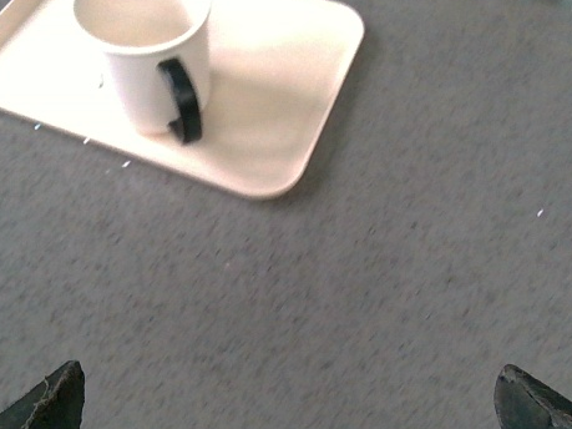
Q1. Is the handle more or less of a hazard to an arm working on the right side of the view than to one on the left?
A1. less

Q2. If the camera were rotated 180 degrees about its viewing axis, would the handle appear to the left of the gripper?
A2. no

Q3. From the camera's perspective, should a hand pushing the mug sideways away from the gripper start on its left or right side?
A3. right

Q4. A person stands in front of the camera, facing it. Which of their hands, right or left, is farther from the mug?
A4. left

